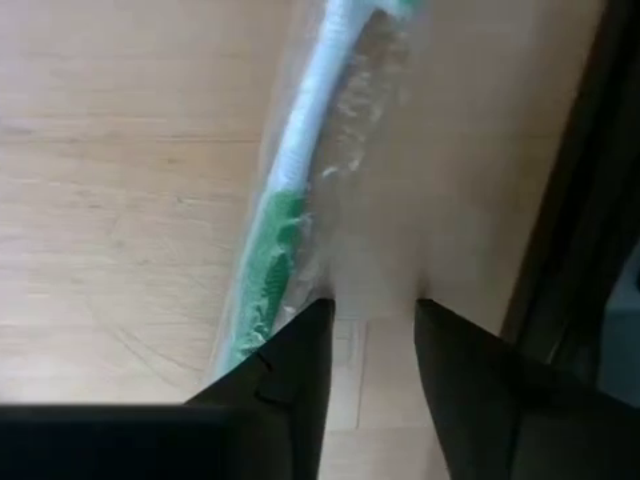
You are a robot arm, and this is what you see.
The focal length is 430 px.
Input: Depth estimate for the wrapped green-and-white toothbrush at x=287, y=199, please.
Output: Roughly 8 centimeters from the viewpoint.
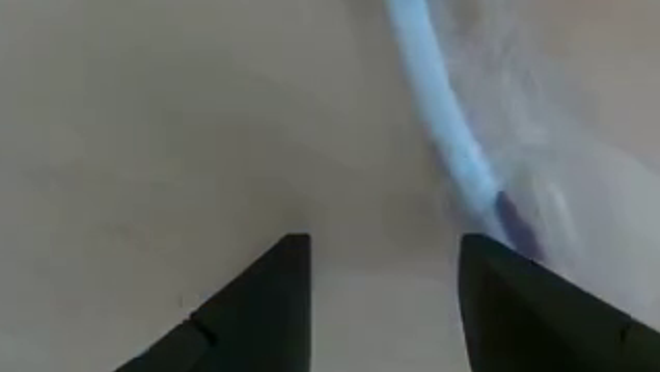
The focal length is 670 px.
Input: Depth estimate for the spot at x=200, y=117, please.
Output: Roughly 10 centimeters from the viewpoint.
